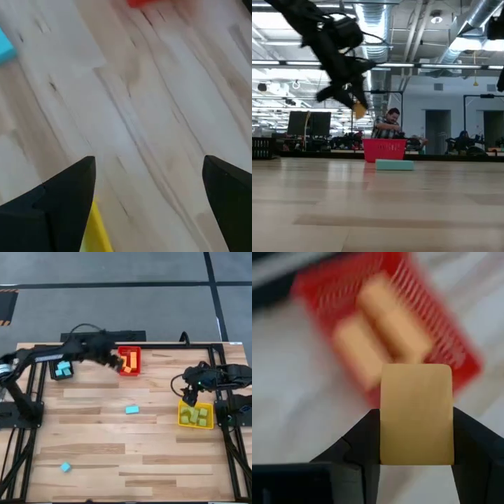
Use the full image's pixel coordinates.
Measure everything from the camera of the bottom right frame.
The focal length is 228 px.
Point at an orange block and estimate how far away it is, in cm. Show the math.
Pixel: (416, 414)
Edges: (415, 364), (417, 465)
Apparent size = √((417 - 415)² + (465 - 364)²) = 101 px
Real size ≈ 4.1 cm
Distance from the camera = focal length · real size / apparent size = 228 · 4.1 / 101 = 9.3 cm
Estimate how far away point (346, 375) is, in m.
0.233
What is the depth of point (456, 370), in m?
0.224
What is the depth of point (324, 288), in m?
0.208
